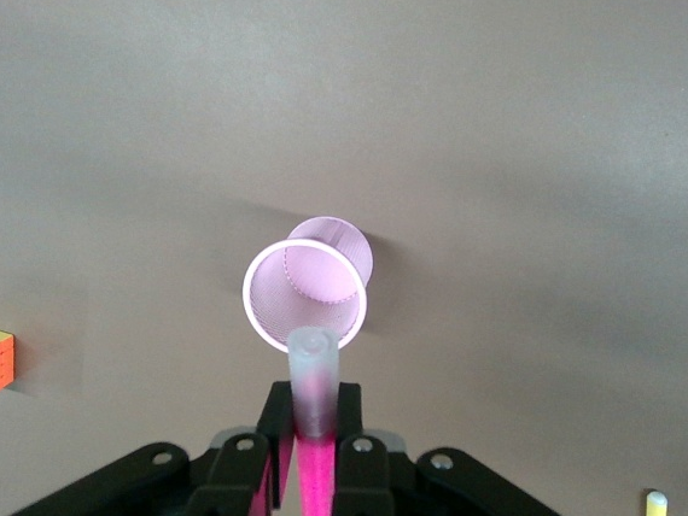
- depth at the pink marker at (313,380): 14.0 centimetres
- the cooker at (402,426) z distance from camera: no cooker visible
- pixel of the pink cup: (305,297)
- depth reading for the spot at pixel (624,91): 34.8 centimetres
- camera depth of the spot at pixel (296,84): 38.4 centimetres
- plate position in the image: no plate visible
